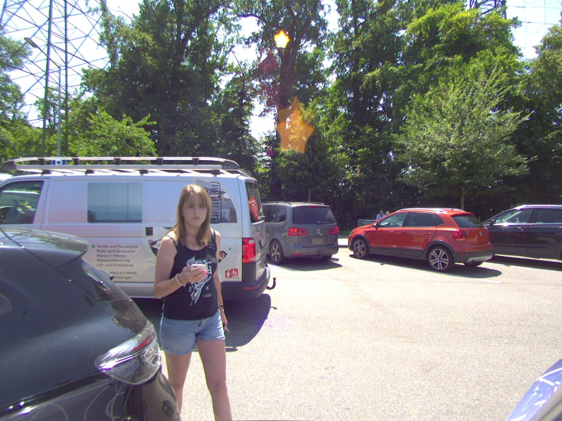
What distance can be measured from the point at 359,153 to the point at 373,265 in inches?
760

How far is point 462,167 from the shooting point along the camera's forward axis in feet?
61.0

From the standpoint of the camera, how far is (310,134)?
18330 mm

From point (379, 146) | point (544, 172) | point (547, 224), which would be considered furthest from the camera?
point (379, 146)

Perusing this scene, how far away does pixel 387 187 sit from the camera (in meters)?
24.5

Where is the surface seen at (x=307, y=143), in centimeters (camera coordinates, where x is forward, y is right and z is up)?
(1892, 145, 352)

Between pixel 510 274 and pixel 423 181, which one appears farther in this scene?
pixel 423 181

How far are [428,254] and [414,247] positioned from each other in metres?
0.38

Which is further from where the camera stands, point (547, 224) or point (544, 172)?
point (544, 172)

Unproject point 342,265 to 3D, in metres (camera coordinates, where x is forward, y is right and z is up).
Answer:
(9.03, 1.58, -1.35)

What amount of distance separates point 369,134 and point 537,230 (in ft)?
56.3

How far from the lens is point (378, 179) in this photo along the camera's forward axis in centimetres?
2417

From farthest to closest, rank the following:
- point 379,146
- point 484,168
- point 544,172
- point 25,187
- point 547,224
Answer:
point 379,146 > point 544,172 > point 484,168 > point 547,224 > point 25,187

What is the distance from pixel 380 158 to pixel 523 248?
16940 mm

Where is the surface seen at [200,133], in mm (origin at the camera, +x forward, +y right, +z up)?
(30189, -7051, 6444)

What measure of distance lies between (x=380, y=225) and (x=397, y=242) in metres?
0.68

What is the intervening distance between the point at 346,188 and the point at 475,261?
17551 mm

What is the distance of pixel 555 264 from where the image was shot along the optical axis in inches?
369

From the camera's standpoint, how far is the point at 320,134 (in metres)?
18.6

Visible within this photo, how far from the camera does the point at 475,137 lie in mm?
16133

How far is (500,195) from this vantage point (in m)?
20.7

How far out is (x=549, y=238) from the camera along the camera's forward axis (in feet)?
29.8

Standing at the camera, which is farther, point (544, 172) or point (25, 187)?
point (544, 172)
